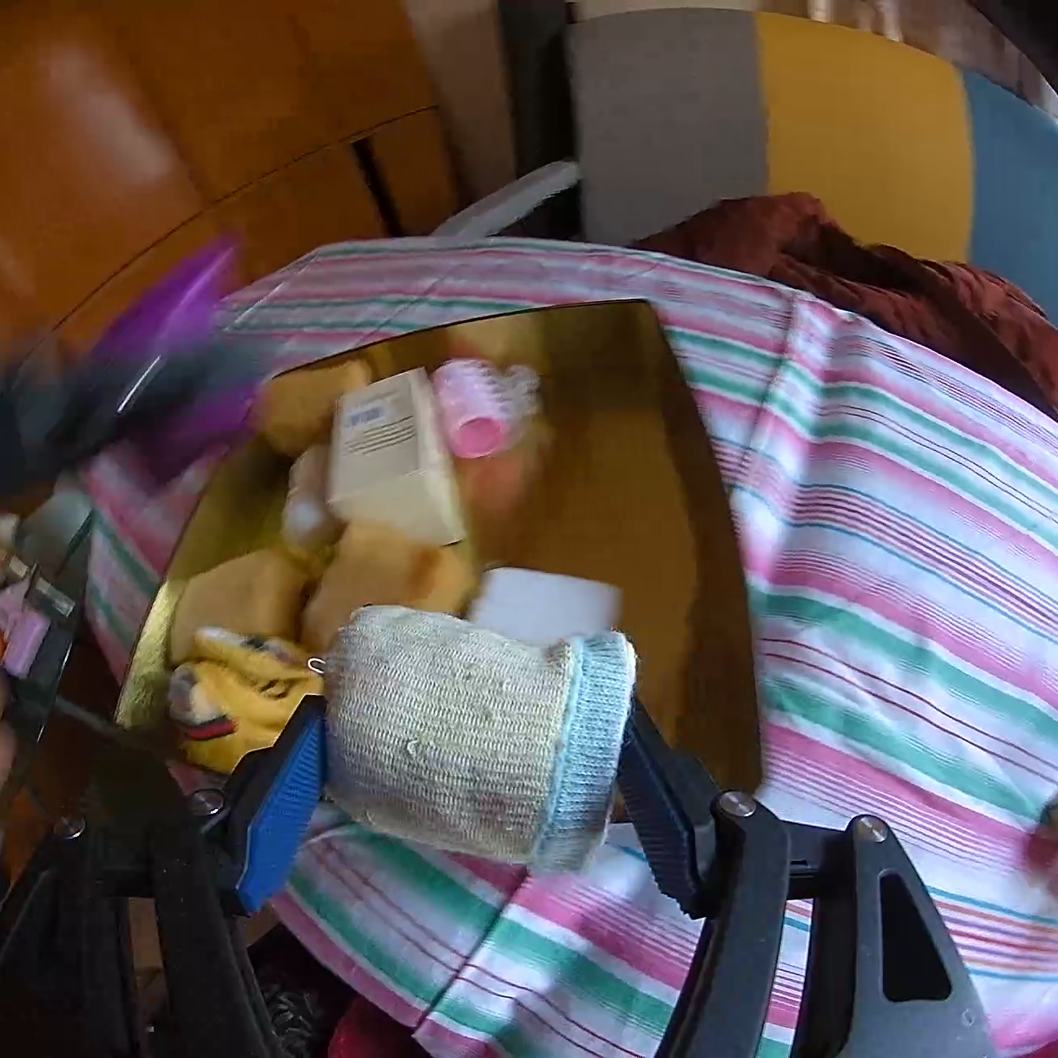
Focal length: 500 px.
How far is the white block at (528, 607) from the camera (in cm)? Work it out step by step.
Physical size: about 5.9 cm
Opposite edges: (475, 599), (617, 621)
Apparent size = sqrt((617 - 475)^2 + (621 - 599)^2) = 144 px
Distance from the camera = focal length * physical size / apparent size = 500 * 5.9 / 144 = 20.5 cm
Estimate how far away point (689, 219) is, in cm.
44.0
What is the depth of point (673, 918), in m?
0.141
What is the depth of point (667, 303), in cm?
34.1
